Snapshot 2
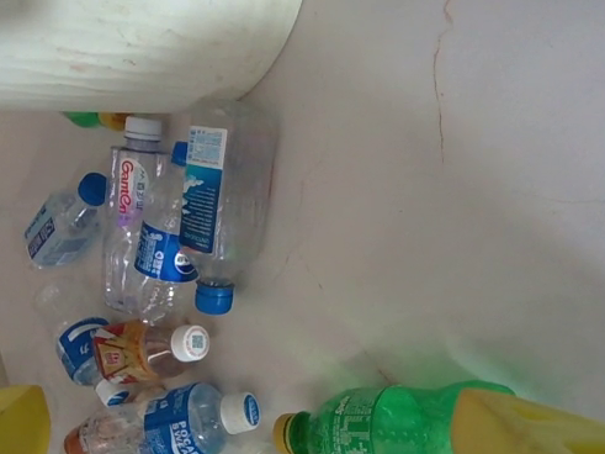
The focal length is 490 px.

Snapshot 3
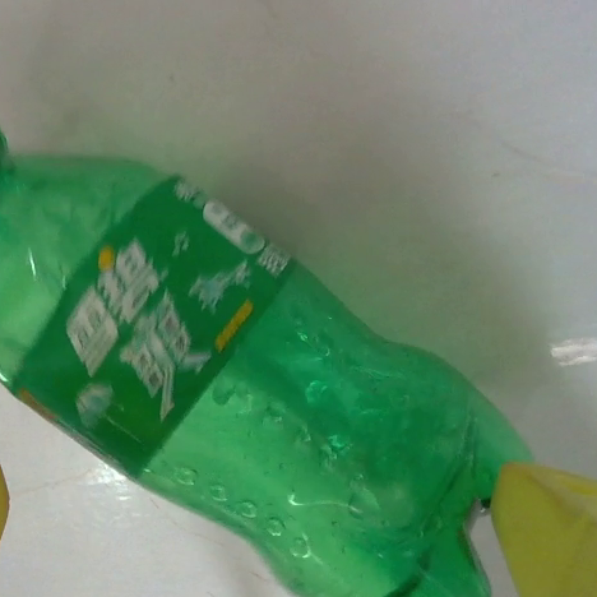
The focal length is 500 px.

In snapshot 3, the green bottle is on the left.
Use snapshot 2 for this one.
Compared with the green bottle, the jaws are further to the left in the image.
